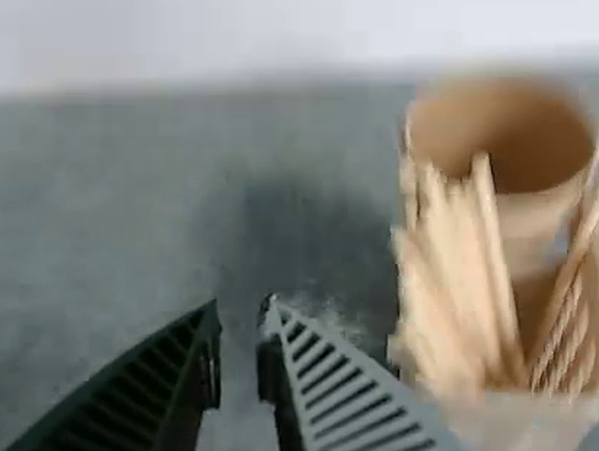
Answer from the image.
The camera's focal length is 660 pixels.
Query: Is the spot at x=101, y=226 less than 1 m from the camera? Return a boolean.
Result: true
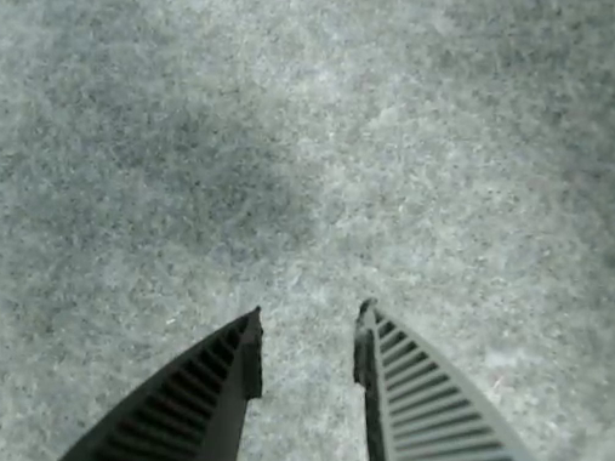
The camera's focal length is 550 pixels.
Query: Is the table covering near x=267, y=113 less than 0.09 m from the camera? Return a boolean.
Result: false
